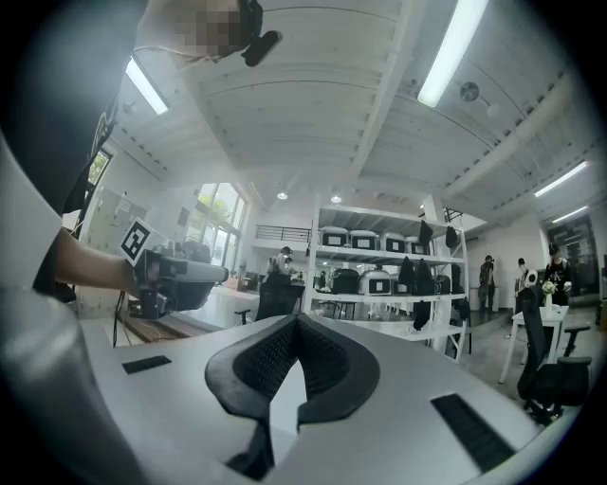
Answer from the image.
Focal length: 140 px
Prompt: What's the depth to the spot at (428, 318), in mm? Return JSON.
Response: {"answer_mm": 1012}

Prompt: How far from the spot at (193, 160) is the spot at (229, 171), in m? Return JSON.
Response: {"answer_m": 0.728}

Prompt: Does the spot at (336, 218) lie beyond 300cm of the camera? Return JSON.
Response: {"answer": false}

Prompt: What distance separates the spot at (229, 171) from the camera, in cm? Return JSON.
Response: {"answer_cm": 227.0}

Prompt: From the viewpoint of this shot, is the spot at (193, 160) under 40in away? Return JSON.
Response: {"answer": false}

